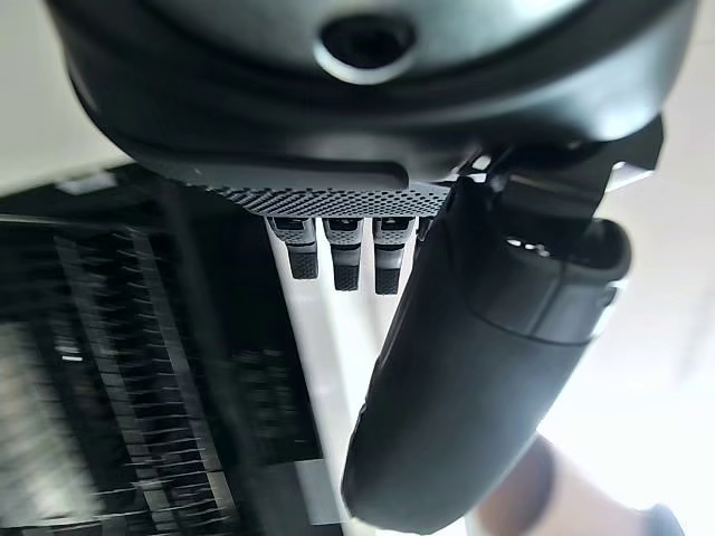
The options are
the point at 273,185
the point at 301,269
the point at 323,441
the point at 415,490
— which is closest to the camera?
the point at 273,185

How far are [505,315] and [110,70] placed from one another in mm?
70

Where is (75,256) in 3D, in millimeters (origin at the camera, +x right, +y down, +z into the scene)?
(-388, -32, 441)

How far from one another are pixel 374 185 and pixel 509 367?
44 millimetres

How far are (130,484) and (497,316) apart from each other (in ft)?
2.149

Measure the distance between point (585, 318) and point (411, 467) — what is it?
5.5 centimetres

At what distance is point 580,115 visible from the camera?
0.154 ft

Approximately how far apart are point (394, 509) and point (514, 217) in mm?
86

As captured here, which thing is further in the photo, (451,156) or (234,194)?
(234,194)

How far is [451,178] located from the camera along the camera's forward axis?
0.205 feet

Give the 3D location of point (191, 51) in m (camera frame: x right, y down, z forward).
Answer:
(-0.022, -0.028, 0.041)

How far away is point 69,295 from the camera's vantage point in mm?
452

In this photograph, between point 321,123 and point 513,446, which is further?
point 513,446

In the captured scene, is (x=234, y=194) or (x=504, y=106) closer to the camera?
(x=504, y=106)

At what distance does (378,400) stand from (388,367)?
0.035 feet

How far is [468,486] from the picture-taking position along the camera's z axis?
0.279 ft

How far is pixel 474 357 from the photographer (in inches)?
2.67

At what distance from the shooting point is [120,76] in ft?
0.145

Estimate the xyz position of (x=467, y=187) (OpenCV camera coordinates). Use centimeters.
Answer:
(1.7, -1.7, 6.3)

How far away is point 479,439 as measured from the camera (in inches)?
3.00

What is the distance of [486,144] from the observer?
0.053 m

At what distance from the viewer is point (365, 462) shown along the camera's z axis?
9.4cm

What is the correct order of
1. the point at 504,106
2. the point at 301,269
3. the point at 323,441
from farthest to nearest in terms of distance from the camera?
the point at 323,441 > the point at 301,269 > the point at 504,106
